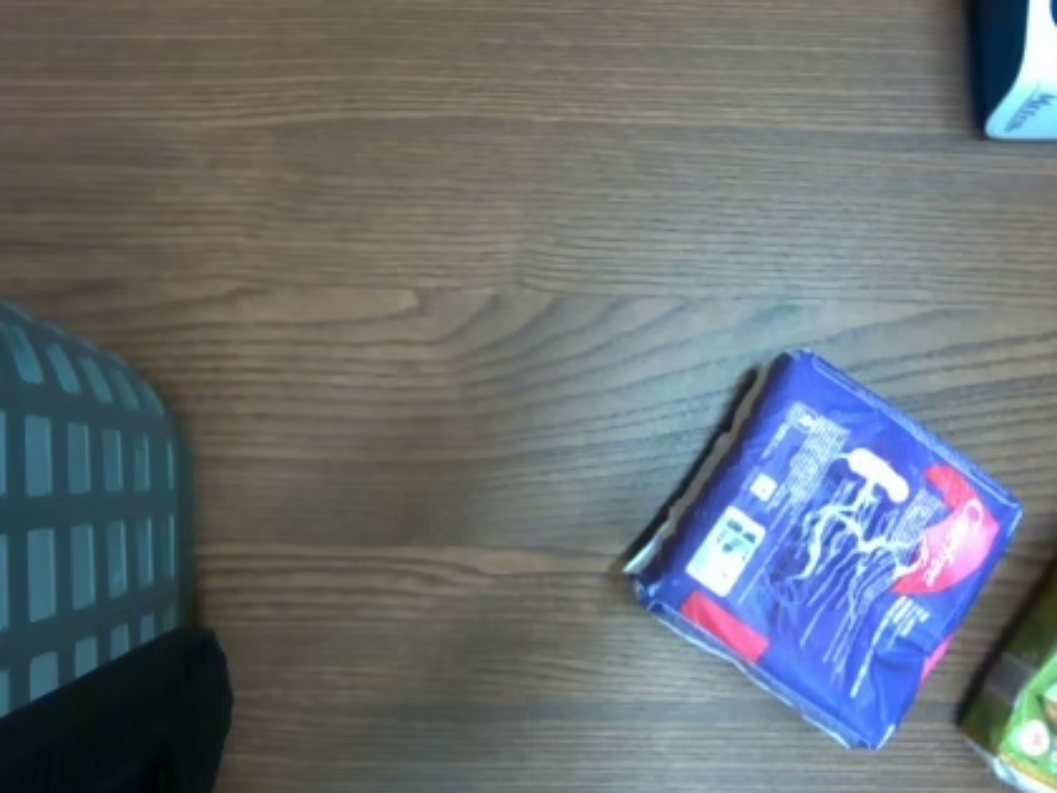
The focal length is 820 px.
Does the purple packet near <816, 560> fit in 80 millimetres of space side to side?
no

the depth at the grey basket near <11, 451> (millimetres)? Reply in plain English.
From the viewpoint of this photo, the grey basket near <11, 451> is 231 millimetres away.

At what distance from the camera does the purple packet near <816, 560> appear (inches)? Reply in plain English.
From the lens, the purple packet near <816, 560> is about 13.3 inches away.

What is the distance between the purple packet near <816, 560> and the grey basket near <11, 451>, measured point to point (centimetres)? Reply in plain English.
From the purple packet near <816, 560> to the grey basket near <11, 451> it is 27.8 centimetres.

